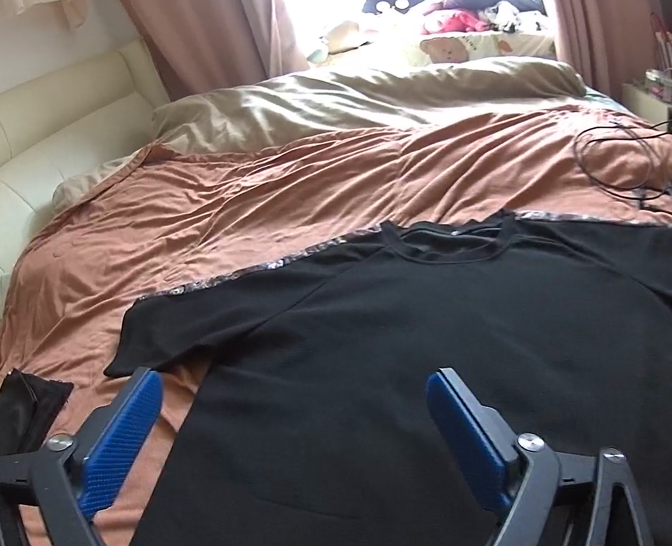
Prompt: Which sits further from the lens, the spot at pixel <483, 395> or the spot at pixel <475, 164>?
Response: the spot at pixel <475, 164>

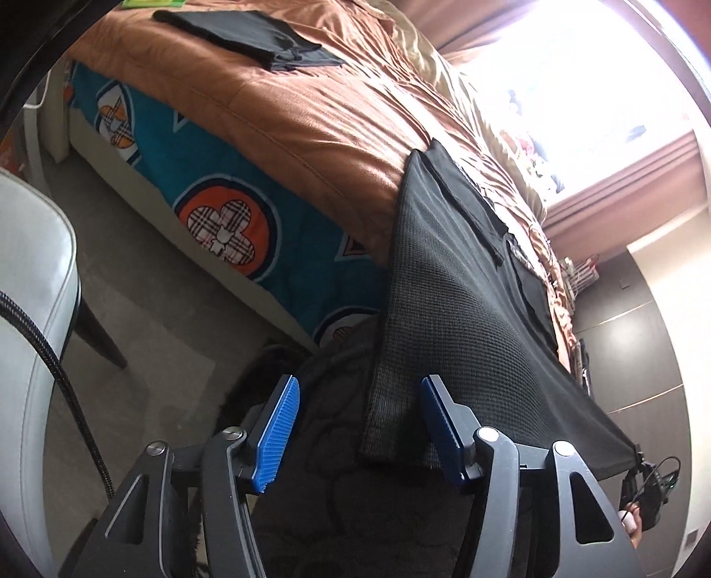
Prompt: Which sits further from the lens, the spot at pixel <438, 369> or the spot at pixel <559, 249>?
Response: the spot at pixel <559, 249>

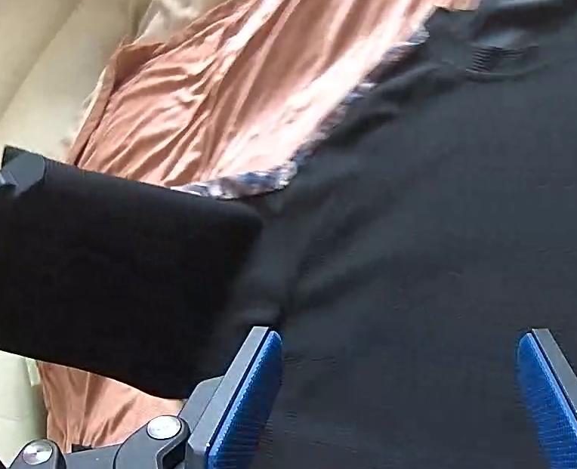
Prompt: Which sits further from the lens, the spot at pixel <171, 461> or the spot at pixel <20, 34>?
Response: the spot at pixel <20, 34>

